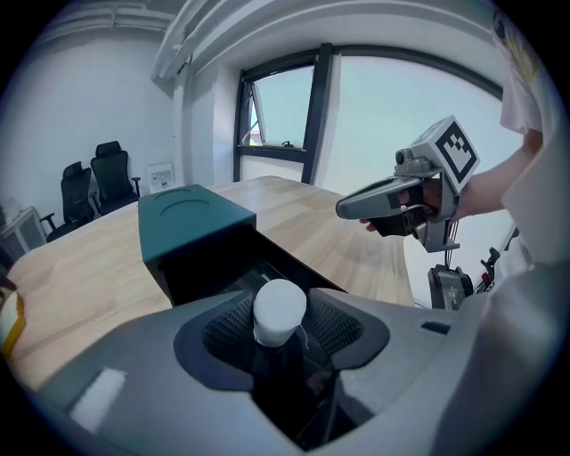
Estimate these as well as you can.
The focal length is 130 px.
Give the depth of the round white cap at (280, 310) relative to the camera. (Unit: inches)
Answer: Close to 3.3 inches.
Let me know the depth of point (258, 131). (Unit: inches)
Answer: It's roughly 56.5 inches from the lens.
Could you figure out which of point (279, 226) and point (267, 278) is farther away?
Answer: Looks like point (279, 226).
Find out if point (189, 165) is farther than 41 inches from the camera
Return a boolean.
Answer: true
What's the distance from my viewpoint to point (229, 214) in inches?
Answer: The depth is 7.4 inches.
